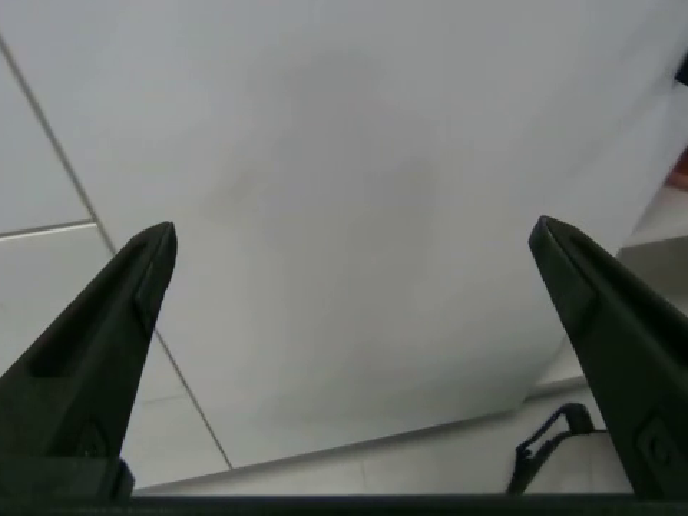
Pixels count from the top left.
**Question:** i need the depth for the closed cabinet door seen at (367, 215)
(in cm)
**Answer:** about 26.2 cm

**Question:** Are the camera and the surface at (141, 23) separated by more than 20 cm? (yes/no)
**Answer:** no

**Question:** which one closer to camera, the surface at (556, 377) or the surface at (533, 331)?
**Answer:** the surface at (533, 331)

**Question:** Camera distance of the surface at (596, 106)? (in cm)
**Answer:** about 24.4 cm

**Question:** Out of the surface at (241, 260) and the surface at (513, 240), which one is the farther away?
**Answer:** the surface at (513, 240)

